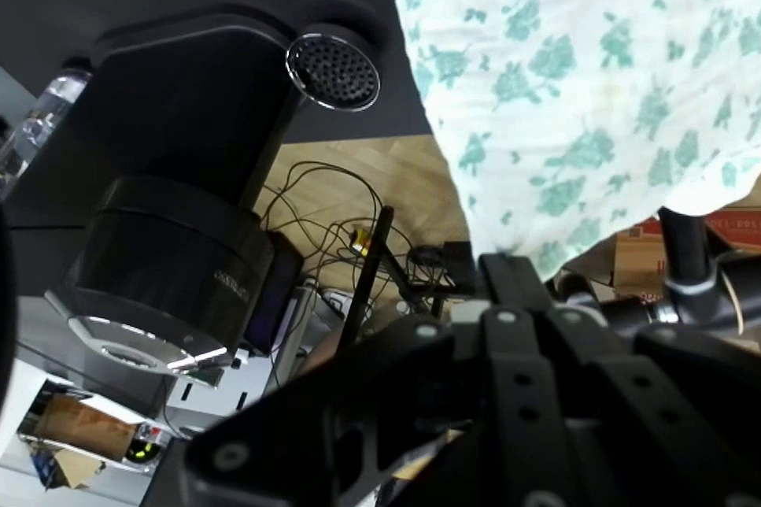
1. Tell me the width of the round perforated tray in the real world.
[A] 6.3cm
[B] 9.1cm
[B]
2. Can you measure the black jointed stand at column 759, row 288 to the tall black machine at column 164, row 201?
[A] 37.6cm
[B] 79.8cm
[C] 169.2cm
[A]
